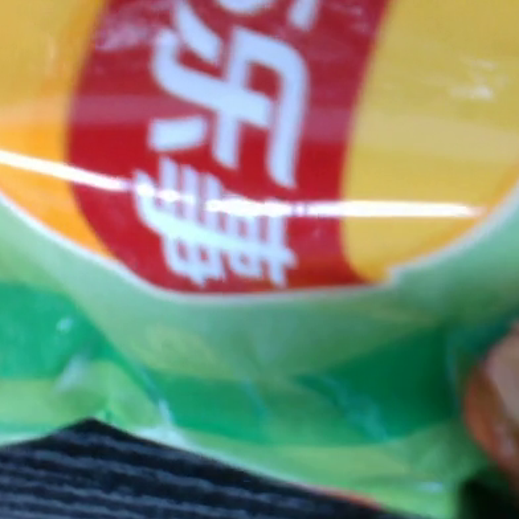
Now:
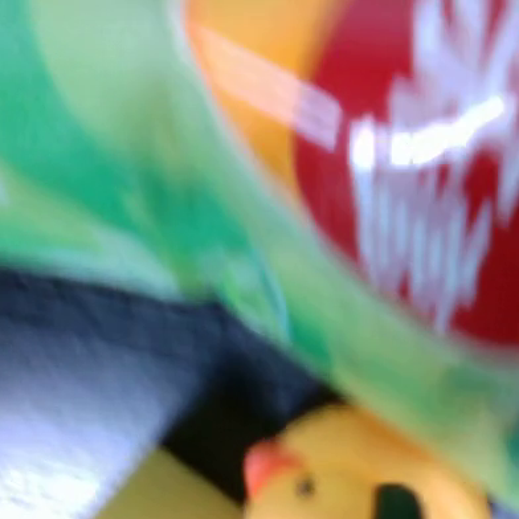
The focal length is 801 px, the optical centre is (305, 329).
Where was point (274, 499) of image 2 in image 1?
out of view
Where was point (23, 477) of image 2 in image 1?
out of view
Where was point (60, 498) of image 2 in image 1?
out of view
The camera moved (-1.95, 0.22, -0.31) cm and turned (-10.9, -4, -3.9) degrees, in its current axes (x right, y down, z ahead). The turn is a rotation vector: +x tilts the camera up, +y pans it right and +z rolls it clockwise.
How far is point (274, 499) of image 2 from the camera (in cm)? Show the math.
Match in image 1: out of view, so can't triangulate
Depth: about 14.2 cm
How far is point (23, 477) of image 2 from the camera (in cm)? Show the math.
Match in image 1: out of view, so can't triangulate
Depth: about 19.4 cm
